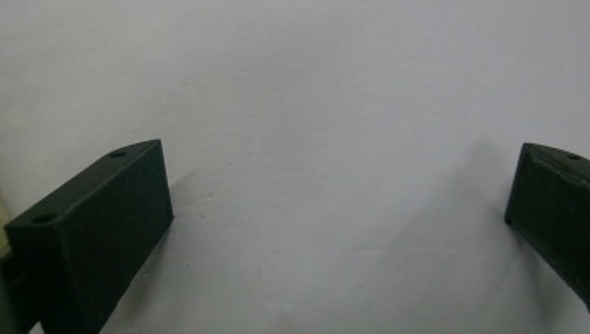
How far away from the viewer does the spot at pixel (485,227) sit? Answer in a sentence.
The spot at pixel (485,227) lies at roughly 9.5 cm from the camera.
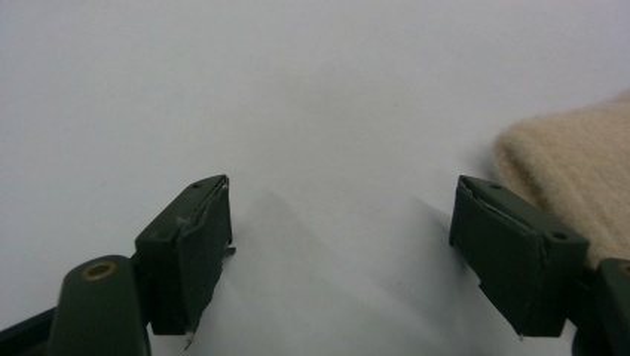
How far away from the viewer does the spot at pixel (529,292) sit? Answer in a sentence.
The spot at pixel (529,292) lies at roughly 6.3 cm from the camera.
